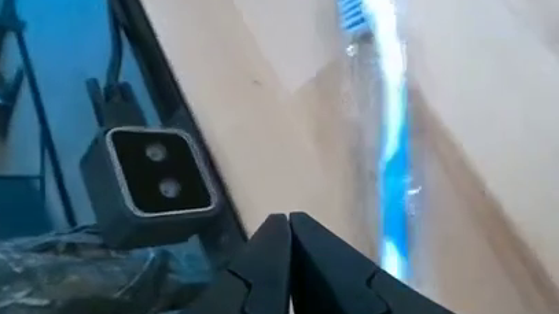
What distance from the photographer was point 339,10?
174 millimetres

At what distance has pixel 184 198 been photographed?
0.188m

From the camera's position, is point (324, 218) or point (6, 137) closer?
point (324, 218)

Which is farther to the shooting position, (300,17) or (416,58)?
(300,17)

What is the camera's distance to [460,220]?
145 mm

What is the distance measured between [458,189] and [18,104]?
258.8cm

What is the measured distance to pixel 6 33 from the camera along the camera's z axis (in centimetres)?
238.7

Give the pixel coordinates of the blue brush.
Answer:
(393, 114)

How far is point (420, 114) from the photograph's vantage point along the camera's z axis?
0.505 ft

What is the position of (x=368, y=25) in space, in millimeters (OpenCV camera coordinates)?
(33, -49, 166)

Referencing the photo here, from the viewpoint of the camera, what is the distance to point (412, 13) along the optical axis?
6.18 inches

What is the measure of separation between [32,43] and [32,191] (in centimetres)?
76.8

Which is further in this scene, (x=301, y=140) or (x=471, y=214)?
(x=301, y=140)

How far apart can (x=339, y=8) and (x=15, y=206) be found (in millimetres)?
2178

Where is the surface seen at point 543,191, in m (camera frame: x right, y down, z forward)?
(0.076, 0.010, 0.132)

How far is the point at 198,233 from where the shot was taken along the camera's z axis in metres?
0.202

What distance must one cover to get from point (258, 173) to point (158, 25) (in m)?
0.109

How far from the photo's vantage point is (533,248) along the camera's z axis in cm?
13.3
